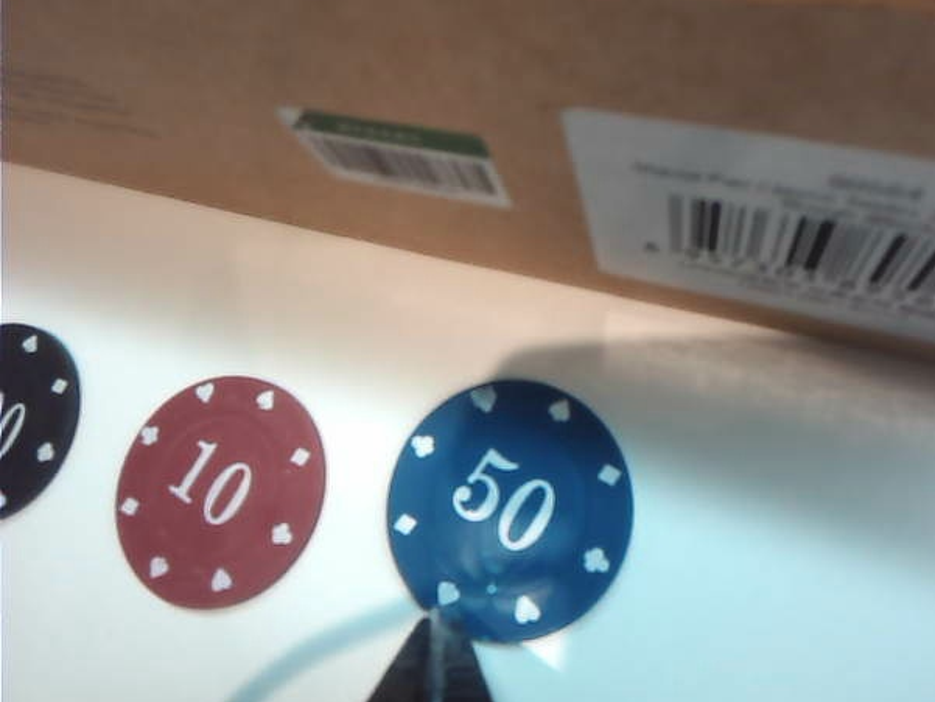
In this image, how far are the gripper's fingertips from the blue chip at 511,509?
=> 2.0 cm
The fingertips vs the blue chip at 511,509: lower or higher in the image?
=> lower
